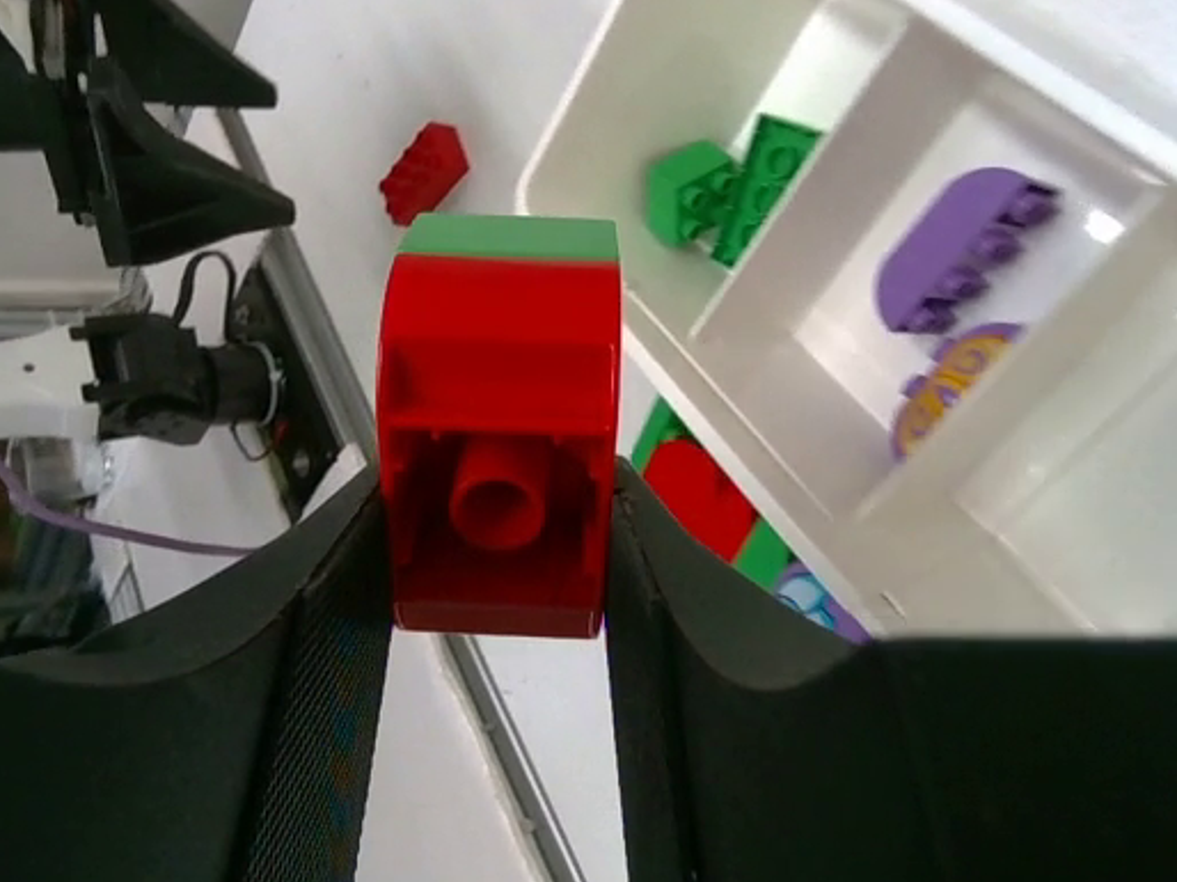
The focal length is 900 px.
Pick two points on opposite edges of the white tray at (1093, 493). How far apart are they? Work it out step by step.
Real size ≈ 14.3 cm
Edge pixels: (794, 545), (1079, 83)
Size in the image = √((1079 − 794)² + (545 − 83)²) = 543 px
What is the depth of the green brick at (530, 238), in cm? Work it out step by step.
Real size ≈ 3.2 cm
Edge pixels: (407, 234), (617, 241)
Size in the image = √((617 − 407)² + (241 − 234)²) = 210 px
Distance = focal length × real size ÷ size in the image = 900 × 3.2 ÷ 210 = 13.7 cm
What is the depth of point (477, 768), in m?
0.538
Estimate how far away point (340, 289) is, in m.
0.649
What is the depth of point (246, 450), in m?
0.754
